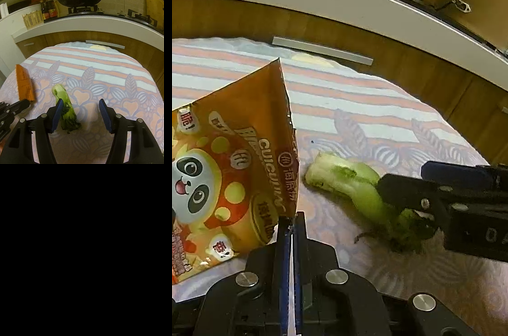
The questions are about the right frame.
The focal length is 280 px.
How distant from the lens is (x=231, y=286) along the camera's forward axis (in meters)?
0.072

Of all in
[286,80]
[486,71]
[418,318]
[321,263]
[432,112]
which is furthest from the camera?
[486,71]

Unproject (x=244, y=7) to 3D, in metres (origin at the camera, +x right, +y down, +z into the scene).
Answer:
(-0.106, -0.189, 0.272)

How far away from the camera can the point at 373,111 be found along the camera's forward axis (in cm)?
29.4

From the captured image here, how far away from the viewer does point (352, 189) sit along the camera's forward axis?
0.176m

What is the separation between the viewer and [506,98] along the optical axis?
531mm

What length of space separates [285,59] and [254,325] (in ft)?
0.942

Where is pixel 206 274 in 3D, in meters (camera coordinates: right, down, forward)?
(-0.063, 0.053, 0.117)

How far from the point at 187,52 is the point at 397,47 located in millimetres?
285

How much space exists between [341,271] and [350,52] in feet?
1.091

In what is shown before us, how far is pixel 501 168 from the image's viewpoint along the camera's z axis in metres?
0.182

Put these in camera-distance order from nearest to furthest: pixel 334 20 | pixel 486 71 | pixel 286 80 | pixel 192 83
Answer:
pixel 192 83
pixel 286 80
pixel 334 20
pixel 486 71

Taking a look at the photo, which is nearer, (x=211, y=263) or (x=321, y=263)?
(x=321, y=263)

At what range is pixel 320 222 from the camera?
0.556ft

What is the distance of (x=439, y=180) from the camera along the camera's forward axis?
0.209 m

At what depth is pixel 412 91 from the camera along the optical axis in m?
0.450

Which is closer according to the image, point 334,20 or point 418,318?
point 418,318

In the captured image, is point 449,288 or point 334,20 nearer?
point 449,288

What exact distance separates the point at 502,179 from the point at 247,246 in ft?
0.567

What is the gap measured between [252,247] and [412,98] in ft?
0.967

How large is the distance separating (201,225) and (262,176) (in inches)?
1.57

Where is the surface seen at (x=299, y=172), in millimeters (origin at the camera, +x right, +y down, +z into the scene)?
(-28, 3, 191)

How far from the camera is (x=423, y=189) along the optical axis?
14.8cm
